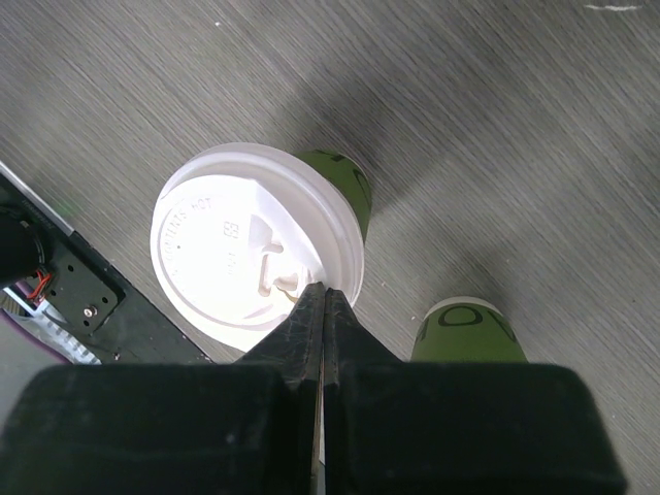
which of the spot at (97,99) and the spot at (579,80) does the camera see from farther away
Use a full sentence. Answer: Of the spot at (97,99) and the spot at (579,80), the more distant from the viewpoint is the spot at (97,99).
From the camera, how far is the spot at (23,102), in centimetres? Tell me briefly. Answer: The camera depth at the spot at (23,102) is 30.9 centimetres.
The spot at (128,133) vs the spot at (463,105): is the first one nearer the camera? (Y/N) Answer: N
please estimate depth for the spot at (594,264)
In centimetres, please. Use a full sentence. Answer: The distance from the camera to the spot at (594,264) is 25.3 centimetres.
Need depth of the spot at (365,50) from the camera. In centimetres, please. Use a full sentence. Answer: The spot at (365,50) has a depth from the camera of 23.8 centimetres.
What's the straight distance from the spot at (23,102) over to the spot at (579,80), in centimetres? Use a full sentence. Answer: The Euclidean distance from the spot at (23,102) to the spot at (579,80) measures 38.5 centimetres.
